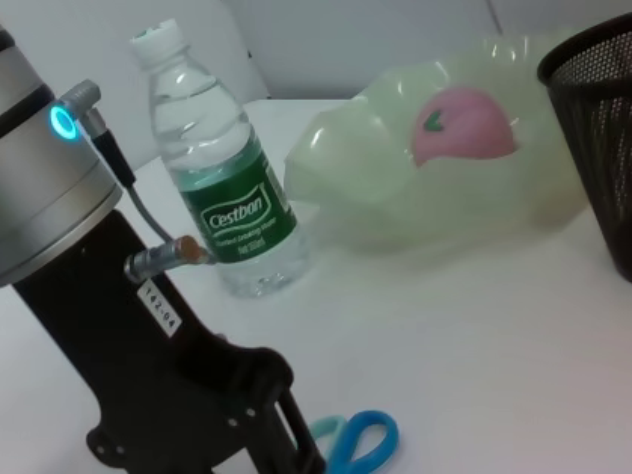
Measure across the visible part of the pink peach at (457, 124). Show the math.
Actual size ≈ 5.8 cm
Endpoints: (415, 128), (508, 120)
Apparent size = √((508 − 415)² + (128 − 120)²) = 93 px
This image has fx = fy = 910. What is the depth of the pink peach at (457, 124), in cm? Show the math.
Depth = focal length × actual size / apparent size = 910 × 5.8 / 93 = 56.8 cm
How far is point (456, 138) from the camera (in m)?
0.57
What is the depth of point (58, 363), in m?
0.61
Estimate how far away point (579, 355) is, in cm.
39.1
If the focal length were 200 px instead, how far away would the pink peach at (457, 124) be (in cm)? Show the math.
Depth = focal length × actual size / apparent size = 200 × 5.8 / 93 = 12.5 cm
